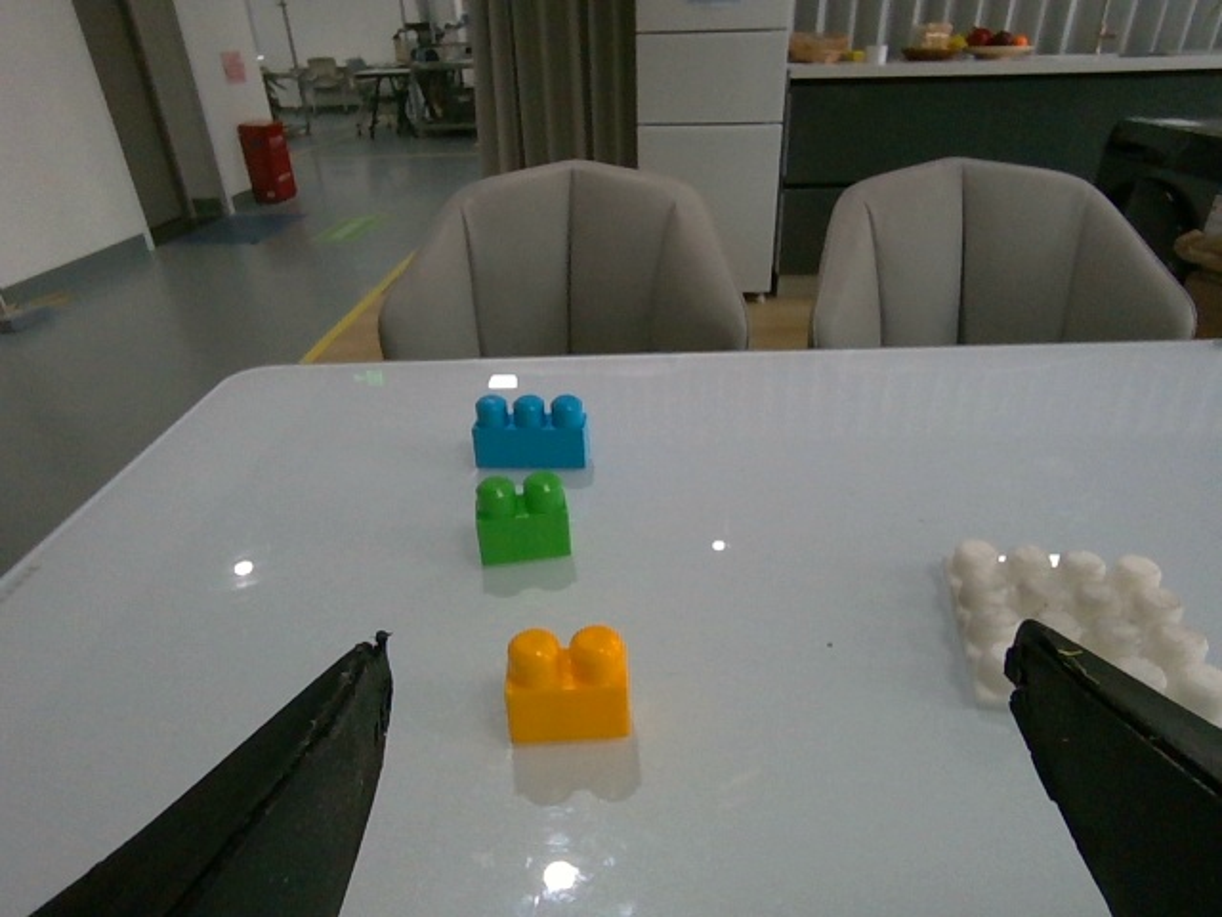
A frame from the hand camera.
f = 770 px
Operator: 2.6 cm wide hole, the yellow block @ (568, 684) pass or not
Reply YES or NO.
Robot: NO
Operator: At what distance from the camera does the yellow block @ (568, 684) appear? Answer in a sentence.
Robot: The yellow block @ (568, 684) sits about 38.5 cm away.
